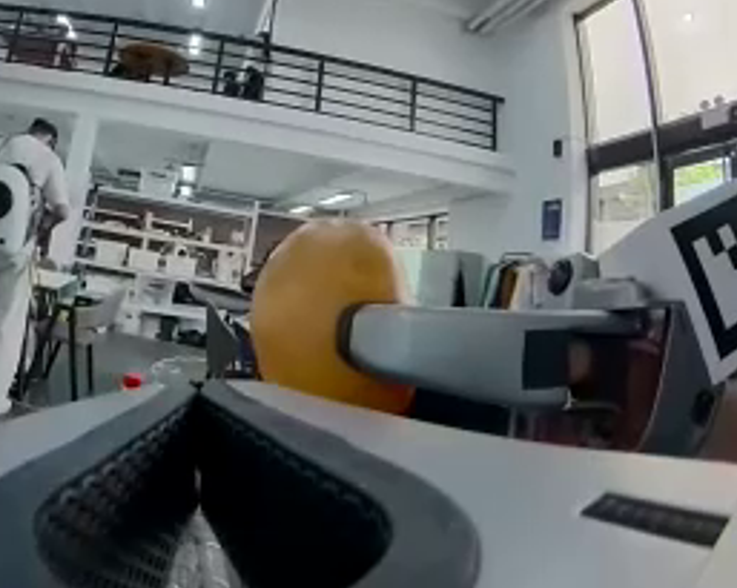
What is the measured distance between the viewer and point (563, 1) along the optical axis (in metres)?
4.55

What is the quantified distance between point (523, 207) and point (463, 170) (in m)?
0.82

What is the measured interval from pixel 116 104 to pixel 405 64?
3701 mm

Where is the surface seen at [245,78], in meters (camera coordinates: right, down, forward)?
(-1.344, -2.551, 4.619)

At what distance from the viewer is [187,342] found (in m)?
4.52

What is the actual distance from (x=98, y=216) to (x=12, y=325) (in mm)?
2859

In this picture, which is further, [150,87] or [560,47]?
[560,47]

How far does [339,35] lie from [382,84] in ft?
2.84

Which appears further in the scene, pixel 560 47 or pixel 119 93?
pixel 560 47

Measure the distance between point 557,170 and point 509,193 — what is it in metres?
0.77

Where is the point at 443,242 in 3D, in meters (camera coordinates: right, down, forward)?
(1.164, -0.770, 7.099)

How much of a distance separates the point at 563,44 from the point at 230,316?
15.781ft

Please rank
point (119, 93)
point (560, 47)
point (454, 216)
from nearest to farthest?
point (119, 93) → point (560, 47) → point (454, 216)

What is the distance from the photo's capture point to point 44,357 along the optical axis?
2.25 meters

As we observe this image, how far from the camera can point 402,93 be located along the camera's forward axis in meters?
5.21

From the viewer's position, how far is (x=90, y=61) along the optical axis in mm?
3742

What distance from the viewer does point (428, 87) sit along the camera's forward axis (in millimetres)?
5382

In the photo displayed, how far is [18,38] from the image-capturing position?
314.6 centimetres

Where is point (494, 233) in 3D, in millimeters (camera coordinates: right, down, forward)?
(1598, -707, 5765)

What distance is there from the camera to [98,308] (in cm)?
209.3

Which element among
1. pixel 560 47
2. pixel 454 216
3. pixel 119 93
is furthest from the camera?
pixel 454 216

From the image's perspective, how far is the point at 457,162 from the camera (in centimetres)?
527.3
